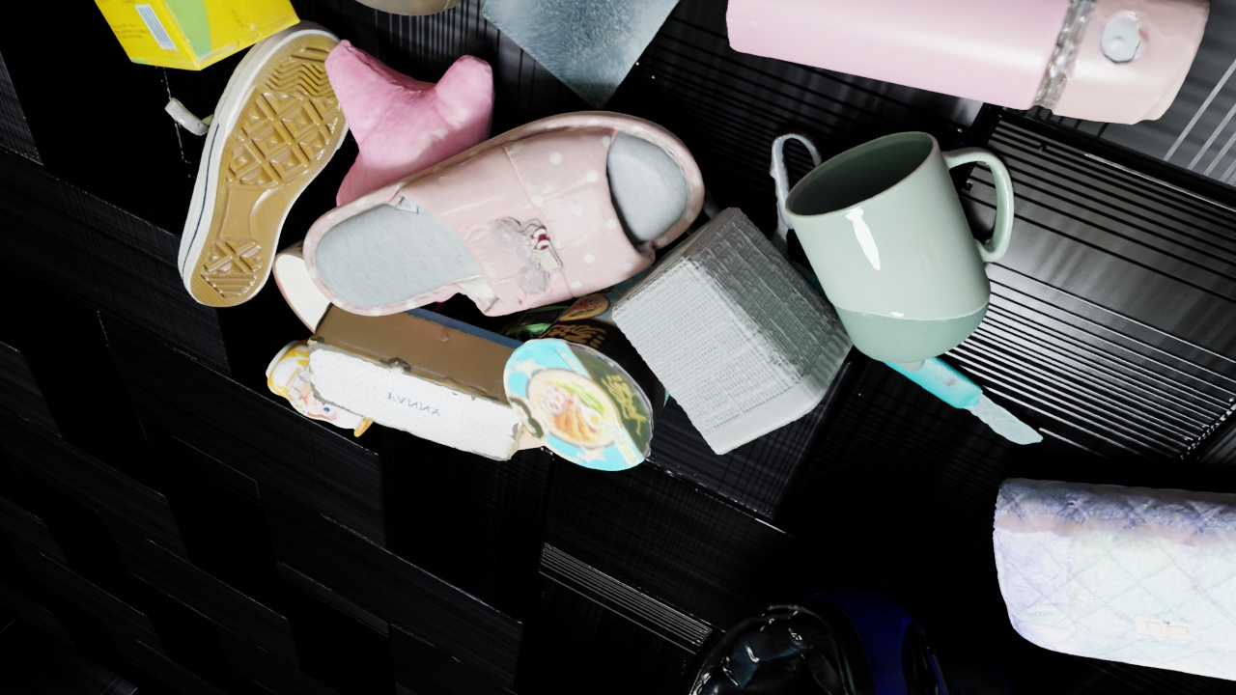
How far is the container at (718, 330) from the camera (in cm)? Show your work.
Edges: (673, 249), (803, 416)
Actual size ≈ 13.1 cm
Size in pixels = √((803 − 673)² + (416 − 249)²) = 212 px
Focal length ≈ 890 px
Depth = focal length × actual size / size in pixels = 890 × 13.1 / 212 = 55.0 cm
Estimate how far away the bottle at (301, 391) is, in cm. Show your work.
Edges: (286, 344), (359, 437)
Actual size ≈ 11.6 cm
Size in pixels = √((359 − 286)² + (437 − 344)²) = 118 px
Depth = focal length × actual size / size in pixels = 890 × 11.6 / 118 = 87.5 cm
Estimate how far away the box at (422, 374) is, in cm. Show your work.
Edges: (308, 367), (539, 442)
Actual size ≈ 18.5 cm
Size in pixels = √((539 − 308)² + (442 − 367)²) = 243 px
Depth = focal length × actual size / size in pixels = 890 × 18.5 / 243 = 67.8 cm
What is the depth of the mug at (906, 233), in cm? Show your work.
Edges: (778, 230), (1012, 230)
Actual size ≈ 12.9 cm
Size in pixels = 1012 − 778 = 234 px
Depth = focal length × actual size / size in pixels = 890 × 12.9 / 234 = 49.1 cm
